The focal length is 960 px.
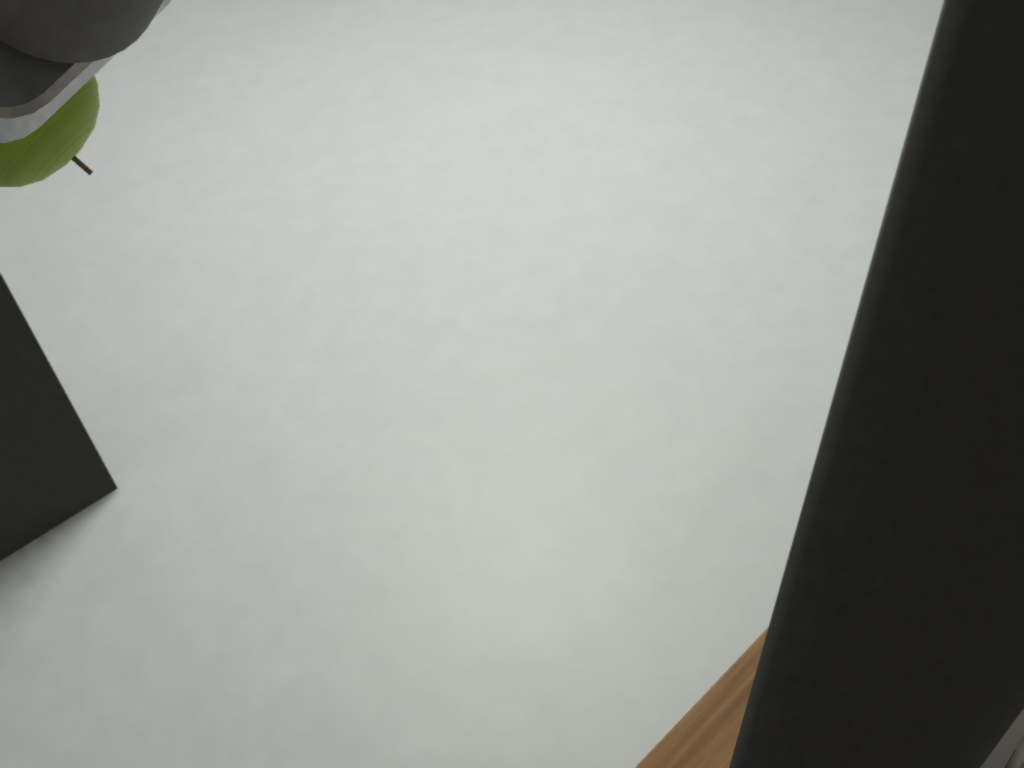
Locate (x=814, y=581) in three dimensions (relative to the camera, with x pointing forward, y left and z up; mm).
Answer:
(207, -65, -43)

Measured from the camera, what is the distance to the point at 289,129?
223.5 centimetres

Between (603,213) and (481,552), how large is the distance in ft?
2.79

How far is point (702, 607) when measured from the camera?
1318 mm

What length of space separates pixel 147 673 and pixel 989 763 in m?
1.08

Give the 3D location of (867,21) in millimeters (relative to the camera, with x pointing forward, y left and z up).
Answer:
(2493, -927, 945)

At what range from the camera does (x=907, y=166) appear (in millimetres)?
147

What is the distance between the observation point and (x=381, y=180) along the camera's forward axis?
207.3 centimetres

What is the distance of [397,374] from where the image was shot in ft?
5.44

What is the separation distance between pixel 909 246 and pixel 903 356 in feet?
0.06

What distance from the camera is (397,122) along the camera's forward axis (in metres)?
2.24

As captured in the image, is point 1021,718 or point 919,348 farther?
point 1021,718

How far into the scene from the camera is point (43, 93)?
286mm

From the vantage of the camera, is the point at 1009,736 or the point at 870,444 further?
the point at 1009,736

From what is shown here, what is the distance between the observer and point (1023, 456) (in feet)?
0.48

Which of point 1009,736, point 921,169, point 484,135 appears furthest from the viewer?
point 484,135

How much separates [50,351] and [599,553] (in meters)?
1.07

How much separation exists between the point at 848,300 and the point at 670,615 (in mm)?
751

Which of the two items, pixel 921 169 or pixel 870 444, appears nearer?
pixel 921 169

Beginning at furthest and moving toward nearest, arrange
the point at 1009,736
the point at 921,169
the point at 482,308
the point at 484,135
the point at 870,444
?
the point at 484,135
the point at 482,308
the point at 1009,736
the point at 870,444
the point at 921,169

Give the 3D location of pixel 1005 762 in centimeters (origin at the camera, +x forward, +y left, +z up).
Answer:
(51.8, -26.7, -20.5)

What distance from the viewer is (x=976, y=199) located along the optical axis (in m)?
0.13
